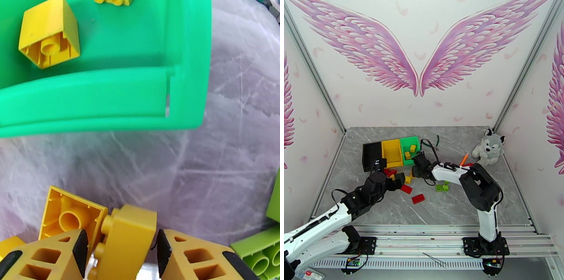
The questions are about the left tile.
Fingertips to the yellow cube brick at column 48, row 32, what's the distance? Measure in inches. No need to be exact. Around 5 inches, I'd say.
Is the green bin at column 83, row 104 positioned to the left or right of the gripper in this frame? Confirmed: left.
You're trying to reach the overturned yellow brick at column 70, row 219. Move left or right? The answer is left.
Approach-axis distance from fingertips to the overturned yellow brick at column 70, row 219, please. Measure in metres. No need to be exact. I'd say 0.01 metres.
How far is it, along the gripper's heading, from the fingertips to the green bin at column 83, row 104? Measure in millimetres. Approximately 22 millimetres.
